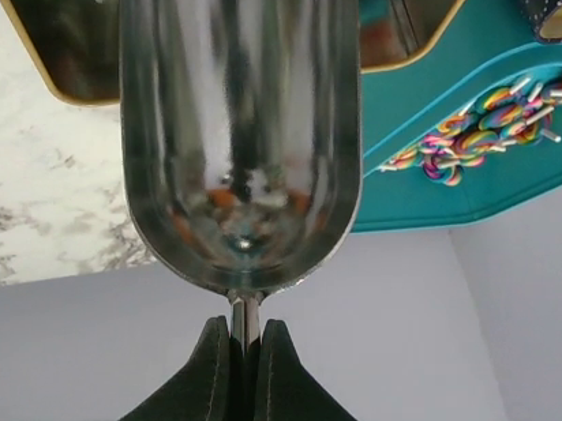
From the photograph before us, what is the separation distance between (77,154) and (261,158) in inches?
8.09

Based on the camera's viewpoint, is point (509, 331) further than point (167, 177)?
Yes

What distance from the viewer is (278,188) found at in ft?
0.384

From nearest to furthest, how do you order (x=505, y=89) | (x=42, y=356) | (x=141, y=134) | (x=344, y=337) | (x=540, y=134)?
1. (x=141, y=134)
2. (x=505, y=89)
3. (x=540, y=134)
4. (x=42, y=356)
5. (x=344, y=337)

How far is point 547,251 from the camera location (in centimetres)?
57.2

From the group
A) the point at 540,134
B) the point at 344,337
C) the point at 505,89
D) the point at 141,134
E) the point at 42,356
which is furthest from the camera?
the point at 344,337

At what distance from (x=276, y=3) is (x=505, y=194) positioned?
326 mm

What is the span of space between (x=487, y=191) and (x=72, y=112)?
29.2 centimetres

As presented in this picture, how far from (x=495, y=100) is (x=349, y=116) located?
9.59 inches

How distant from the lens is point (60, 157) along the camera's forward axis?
0.949 feet

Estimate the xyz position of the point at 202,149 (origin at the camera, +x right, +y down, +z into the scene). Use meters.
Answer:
(-0.017, -0.013, 0.114)

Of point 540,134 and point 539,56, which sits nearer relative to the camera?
point 539,56

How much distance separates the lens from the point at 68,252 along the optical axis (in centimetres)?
44.3

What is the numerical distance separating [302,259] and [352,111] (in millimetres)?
34

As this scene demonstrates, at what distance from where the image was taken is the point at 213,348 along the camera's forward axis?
114 mm

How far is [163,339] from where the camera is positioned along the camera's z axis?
0.576 meters

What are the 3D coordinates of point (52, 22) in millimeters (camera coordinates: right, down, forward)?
(-53, -43, 126)

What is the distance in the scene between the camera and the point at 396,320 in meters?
0.662

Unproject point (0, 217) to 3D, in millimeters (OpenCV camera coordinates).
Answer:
(-182, 5, 345)

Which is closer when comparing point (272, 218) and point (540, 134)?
point (272, 218)

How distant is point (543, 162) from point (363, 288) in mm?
335

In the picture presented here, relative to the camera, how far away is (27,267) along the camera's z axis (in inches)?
18.04

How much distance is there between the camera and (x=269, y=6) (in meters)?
0.109
